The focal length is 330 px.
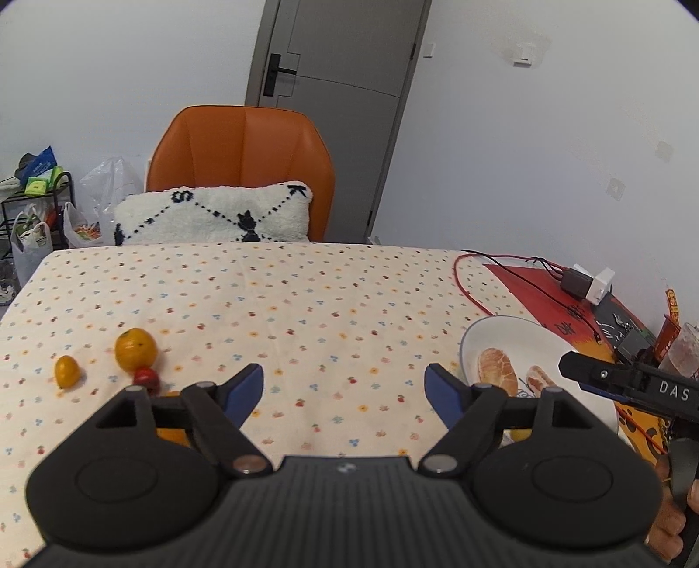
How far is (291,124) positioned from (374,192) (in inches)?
49.18

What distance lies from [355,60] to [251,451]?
6.179ft

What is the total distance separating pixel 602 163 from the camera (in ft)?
2.191

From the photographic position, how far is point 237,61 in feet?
4.172

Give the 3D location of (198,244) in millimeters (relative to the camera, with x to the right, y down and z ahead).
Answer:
(-206, -67, 418)

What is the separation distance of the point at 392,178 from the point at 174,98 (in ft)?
4.332

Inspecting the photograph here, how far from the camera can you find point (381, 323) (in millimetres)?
359

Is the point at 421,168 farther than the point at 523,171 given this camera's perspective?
Yes

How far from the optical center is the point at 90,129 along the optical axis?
1.163 m

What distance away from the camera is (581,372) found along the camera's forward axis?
0.569ft

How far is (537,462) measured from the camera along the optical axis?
2.09 inches

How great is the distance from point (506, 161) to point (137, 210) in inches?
46.75

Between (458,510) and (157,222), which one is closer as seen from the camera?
(458,510)

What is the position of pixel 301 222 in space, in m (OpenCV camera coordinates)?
(-0.108, -0.170, 0.779)

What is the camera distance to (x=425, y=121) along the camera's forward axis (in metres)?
1.496

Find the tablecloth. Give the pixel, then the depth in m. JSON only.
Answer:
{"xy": [332, 306], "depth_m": 0.365}

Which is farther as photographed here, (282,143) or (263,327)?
(282,143)

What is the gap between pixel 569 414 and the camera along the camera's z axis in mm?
77
